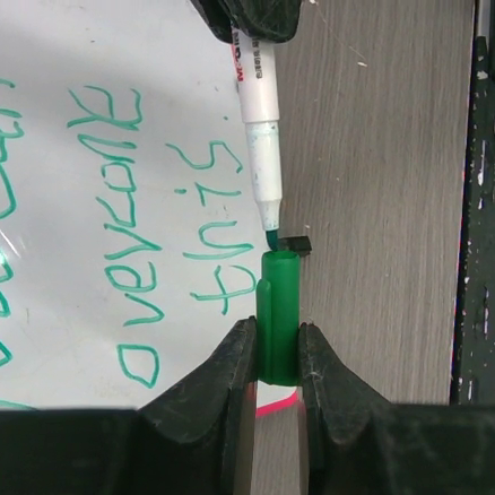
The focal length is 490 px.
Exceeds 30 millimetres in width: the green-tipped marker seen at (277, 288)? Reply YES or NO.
NO.
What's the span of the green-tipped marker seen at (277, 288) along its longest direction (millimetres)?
Roughly 39 millimetres.
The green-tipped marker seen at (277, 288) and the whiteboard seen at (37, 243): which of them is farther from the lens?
The whiteboard.
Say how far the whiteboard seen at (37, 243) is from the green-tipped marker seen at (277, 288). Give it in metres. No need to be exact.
Roughly 0.19 metres.
